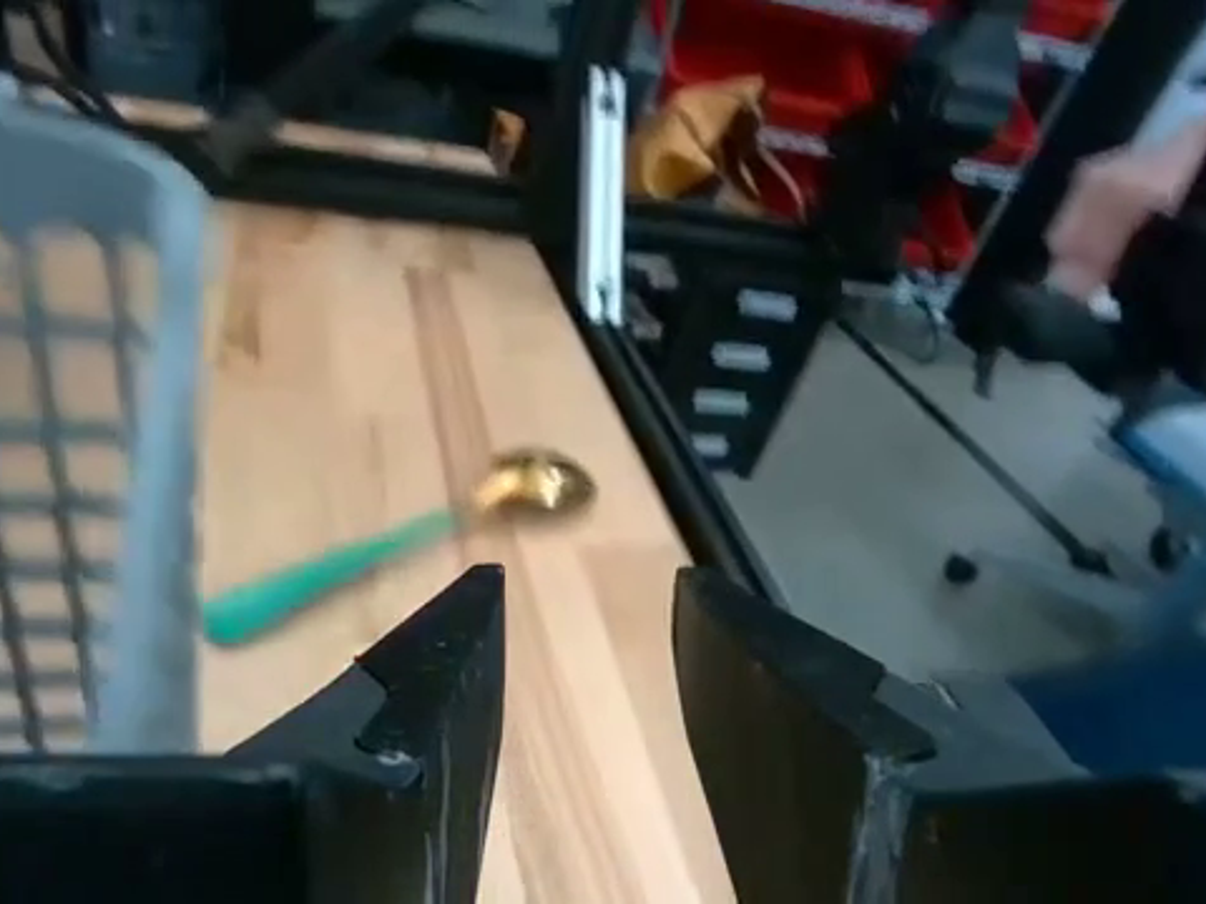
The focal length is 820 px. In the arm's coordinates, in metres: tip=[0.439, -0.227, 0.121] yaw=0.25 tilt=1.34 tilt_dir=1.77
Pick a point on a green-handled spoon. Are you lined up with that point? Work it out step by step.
Green-handled spoon: at (398, 538)
Going straight down, the gripper lands: below the picture
Gap right in the picture ≈ -0.020 m
Gap up in the picture ≈ 0.140 m
Picture right, in the arm's axes = (cos(yaw), sin(yaw)) = (cos(0.25), sin(0.25)) = (0.969, 0.247)
Picture up, in the arm's axes = (-sin(yaw), cos(yaw)) = (-0.247, 0.969)
Move = gap right × picture right + gap up × picture up = -0.020 × (0.969, 0.247) + 0.140 × (-0.247, 0.969) = (-0.054, 0.131) m
Target = tip + move = (0.439, -0.227) + (-0.054, 0.131) = (0.385, -0.096) m
Length of the move = √((-0.054)² + 0.131²) = 0.142 m
Lined up (within 0.02 m)? 0.142 ≥ 0.02, so no
